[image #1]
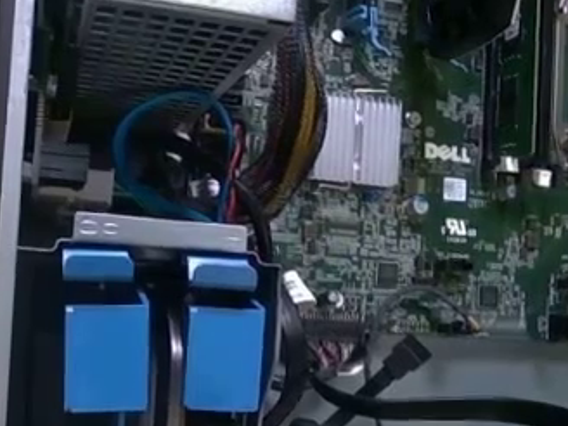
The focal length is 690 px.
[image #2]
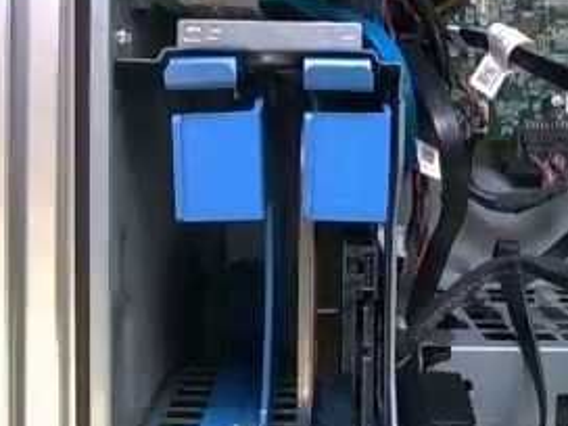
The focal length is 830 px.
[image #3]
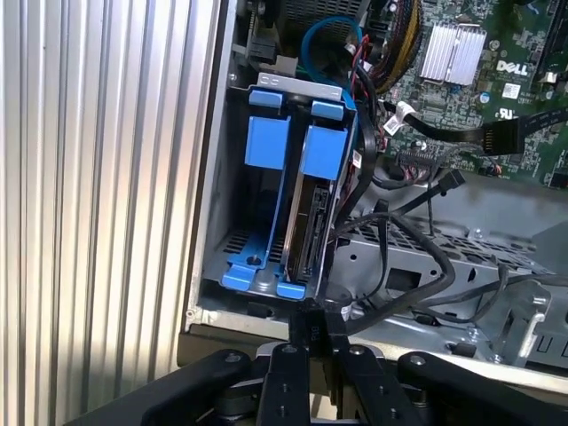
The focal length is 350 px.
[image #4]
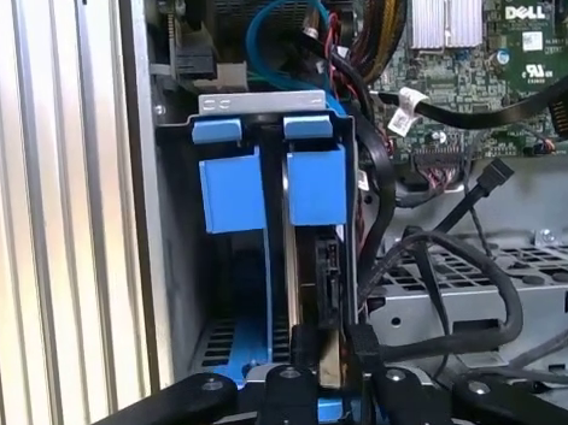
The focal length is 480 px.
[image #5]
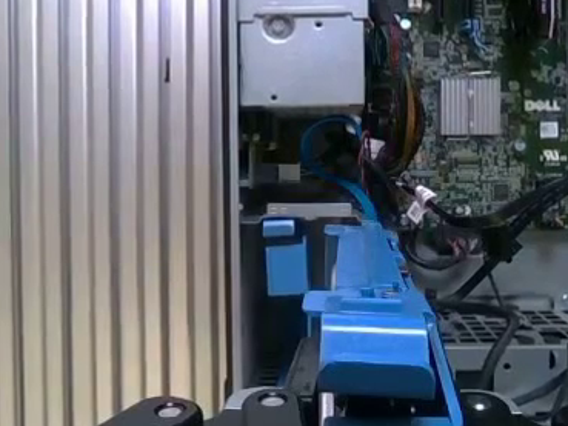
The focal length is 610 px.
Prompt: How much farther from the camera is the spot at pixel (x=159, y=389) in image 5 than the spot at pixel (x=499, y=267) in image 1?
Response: 0.124 m

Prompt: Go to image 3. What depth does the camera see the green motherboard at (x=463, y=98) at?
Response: 0.302 m

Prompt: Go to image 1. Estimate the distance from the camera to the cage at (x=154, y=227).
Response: 0.167 m

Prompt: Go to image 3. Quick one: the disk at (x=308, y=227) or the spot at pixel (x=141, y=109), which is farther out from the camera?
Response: the spot at pixel (x=141, y=109)

